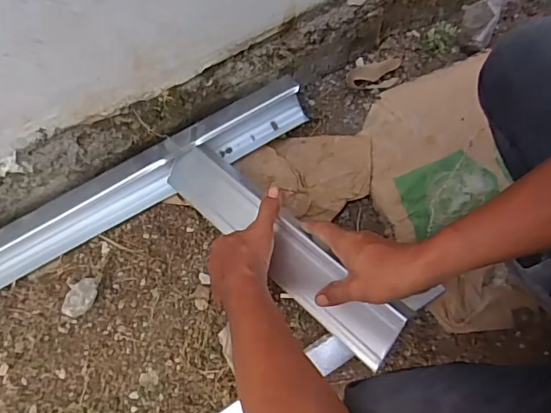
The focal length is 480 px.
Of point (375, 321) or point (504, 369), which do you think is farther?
point (375, 321)

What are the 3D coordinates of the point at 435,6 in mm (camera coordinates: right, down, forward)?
(270, -336, 797)

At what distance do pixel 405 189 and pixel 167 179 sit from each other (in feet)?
1.189

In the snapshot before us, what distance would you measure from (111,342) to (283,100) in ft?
1.459

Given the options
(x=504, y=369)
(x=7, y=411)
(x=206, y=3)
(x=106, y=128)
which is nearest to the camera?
(x=504, y=369)

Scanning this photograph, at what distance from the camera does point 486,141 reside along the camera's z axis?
76.4cm

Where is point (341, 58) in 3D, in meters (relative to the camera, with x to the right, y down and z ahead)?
(0.109, -0.246, 0.798)

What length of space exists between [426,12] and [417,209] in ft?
1.115

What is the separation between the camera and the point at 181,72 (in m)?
0.639

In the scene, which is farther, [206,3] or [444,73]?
[444,73]

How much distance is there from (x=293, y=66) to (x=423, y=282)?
410 mm

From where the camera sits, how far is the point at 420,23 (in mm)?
825

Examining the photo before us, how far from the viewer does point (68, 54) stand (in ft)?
1.719

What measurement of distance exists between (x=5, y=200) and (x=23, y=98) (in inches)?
7.10

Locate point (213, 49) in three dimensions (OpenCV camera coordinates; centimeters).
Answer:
(-8.1, -20.4, 63.4)

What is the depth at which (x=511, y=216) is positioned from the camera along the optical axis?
1.398 ft

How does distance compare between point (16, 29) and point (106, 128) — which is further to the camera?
point (106, 128)

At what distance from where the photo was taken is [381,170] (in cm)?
74.3

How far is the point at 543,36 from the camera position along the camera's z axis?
43.4 centimetres

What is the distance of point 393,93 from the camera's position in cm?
74.5

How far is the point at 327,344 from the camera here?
0.640 m

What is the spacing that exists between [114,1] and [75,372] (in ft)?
1.695

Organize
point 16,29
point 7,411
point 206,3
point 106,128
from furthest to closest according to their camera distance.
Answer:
point 7,411, point 106,128, point 206,3, point 16,29
